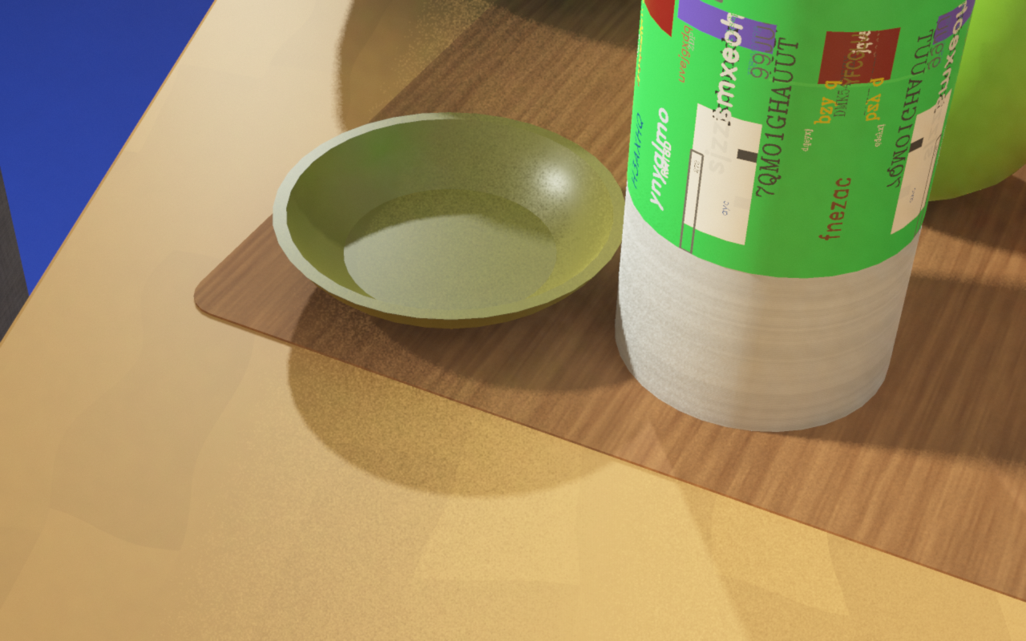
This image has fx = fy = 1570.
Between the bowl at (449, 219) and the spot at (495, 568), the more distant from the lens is the bowl at (449, 219).
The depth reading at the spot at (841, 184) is 28.2 cm.
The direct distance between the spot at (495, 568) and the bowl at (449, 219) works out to 10.5 cm.
